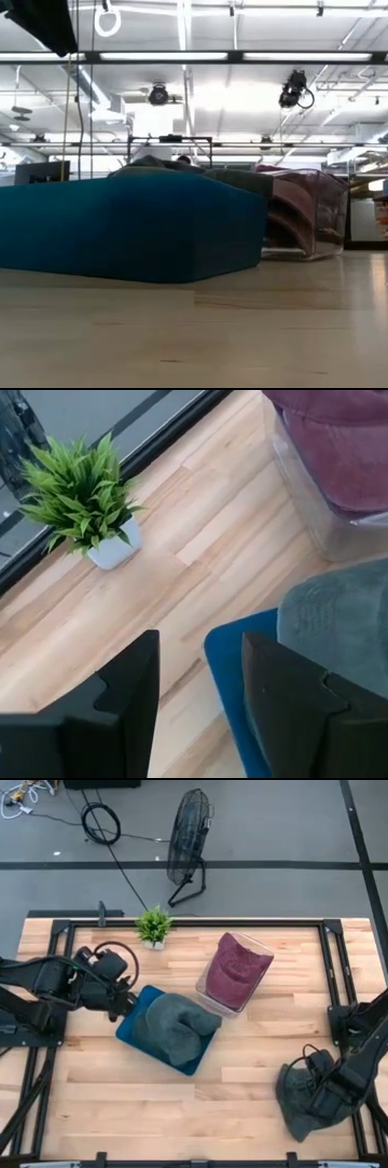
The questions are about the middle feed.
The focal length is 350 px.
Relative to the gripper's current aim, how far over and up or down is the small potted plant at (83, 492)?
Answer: 3.8 in left, then 1.0 in up
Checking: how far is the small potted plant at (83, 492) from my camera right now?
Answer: 13.2 in
